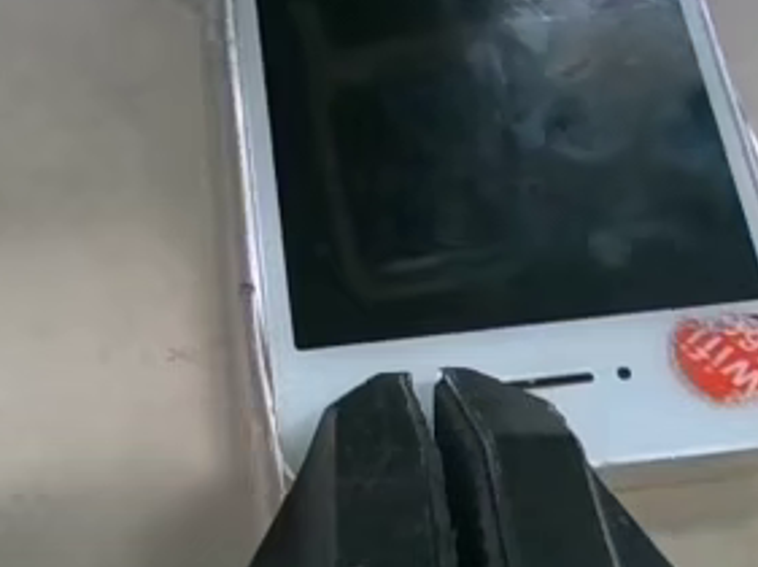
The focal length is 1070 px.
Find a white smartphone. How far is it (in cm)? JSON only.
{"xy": [503, 174], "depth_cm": 11.3}
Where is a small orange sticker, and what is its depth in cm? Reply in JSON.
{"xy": [732, 357], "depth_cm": 10.3}
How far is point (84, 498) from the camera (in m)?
0.10
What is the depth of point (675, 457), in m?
0.10
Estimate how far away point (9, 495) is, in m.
0.10
